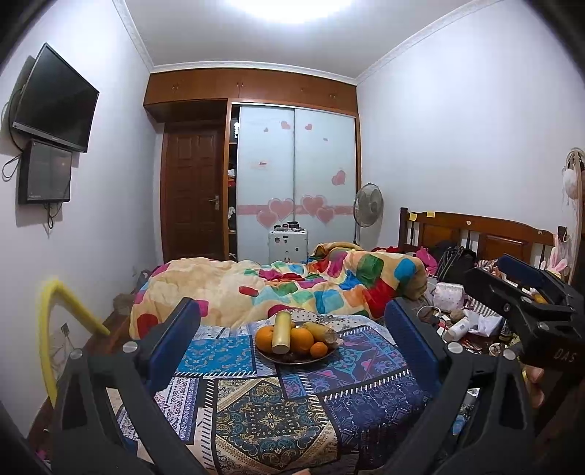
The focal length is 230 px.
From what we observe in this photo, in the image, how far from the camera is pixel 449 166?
4.258ft

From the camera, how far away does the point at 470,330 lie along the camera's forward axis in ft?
2.151

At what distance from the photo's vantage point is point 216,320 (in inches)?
27.54

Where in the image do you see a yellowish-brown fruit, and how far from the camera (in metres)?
(322, 331), 0.443 metres

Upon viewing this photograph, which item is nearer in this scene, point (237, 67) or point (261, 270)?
point (261, 270)

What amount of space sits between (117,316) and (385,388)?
6.209 feet

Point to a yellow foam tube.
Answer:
(45,329)

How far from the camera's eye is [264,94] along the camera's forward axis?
2.125 m

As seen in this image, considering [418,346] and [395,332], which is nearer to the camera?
[418,346]

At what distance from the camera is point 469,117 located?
1023 mm

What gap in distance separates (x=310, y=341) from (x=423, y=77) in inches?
83.47

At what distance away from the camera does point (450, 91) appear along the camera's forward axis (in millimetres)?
1110

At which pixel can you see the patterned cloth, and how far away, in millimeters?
(271, 413), 280 millimeters

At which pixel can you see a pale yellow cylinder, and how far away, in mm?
(282, 333), 426 mm

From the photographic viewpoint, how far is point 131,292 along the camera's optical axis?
5.602 feet

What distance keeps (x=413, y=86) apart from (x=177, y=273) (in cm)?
226.9

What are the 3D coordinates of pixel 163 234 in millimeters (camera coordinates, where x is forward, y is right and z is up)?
(2617, -1706, 15)

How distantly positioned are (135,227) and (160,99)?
1445 millimetres

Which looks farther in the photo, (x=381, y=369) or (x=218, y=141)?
(x=218, y=141)

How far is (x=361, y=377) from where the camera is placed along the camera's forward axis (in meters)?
0.365

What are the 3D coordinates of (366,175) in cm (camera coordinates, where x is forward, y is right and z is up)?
(244.8, 84.4, 69.4)

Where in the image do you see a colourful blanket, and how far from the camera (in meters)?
(293, 285), 1.002 meters
